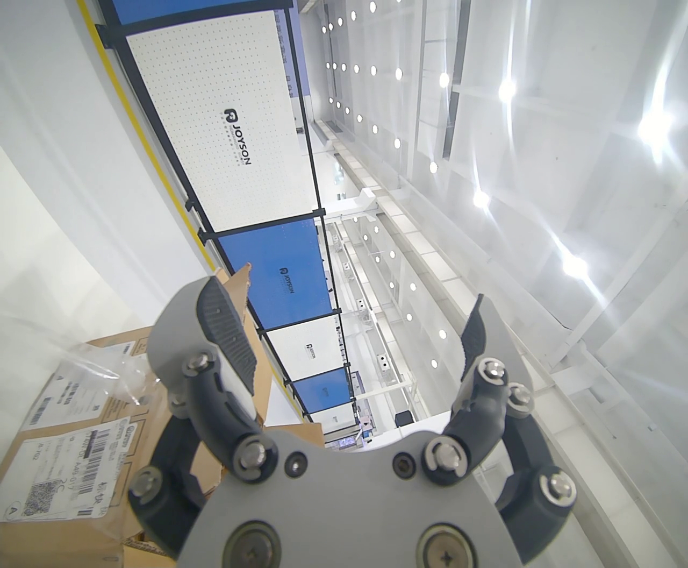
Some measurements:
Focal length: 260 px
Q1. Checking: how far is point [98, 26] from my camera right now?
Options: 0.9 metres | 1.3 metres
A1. 1.3 metres

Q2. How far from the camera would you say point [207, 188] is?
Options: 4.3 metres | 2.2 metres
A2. 2.2 metres

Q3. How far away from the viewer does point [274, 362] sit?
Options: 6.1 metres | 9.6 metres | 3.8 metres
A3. 3.8 metres

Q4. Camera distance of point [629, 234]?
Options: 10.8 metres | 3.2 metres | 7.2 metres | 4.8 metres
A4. 3.2 metres

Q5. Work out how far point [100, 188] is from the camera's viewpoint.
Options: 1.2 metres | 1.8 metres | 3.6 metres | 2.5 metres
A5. 1.2 metres

